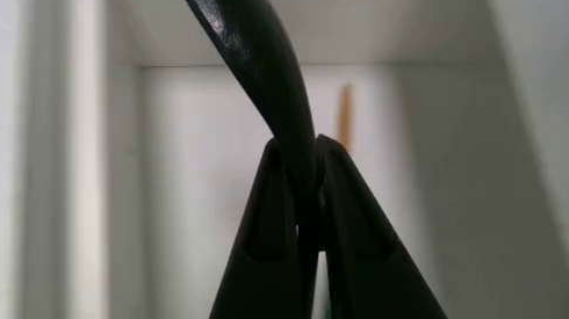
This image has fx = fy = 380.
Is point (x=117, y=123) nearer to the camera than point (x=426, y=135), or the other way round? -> Point (x=117, y=123)
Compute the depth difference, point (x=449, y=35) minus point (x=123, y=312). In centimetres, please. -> 12.3 cm
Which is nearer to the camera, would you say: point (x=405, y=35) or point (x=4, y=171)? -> Point (x=4, y=171)
